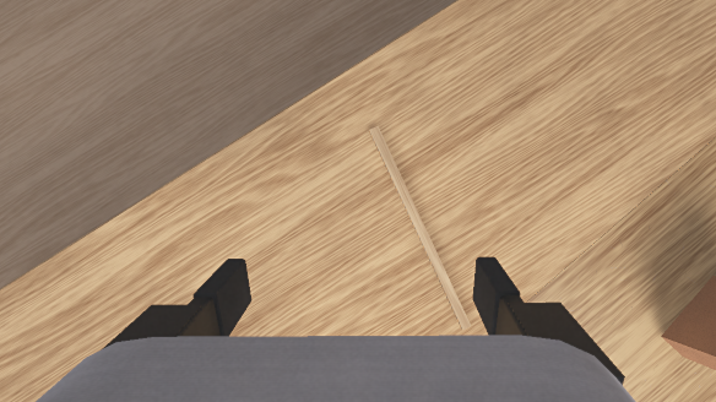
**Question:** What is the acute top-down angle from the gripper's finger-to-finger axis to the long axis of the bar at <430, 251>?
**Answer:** 65°

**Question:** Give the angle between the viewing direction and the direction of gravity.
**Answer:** 3°

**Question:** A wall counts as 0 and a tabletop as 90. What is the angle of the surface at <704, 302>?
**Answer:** 0°

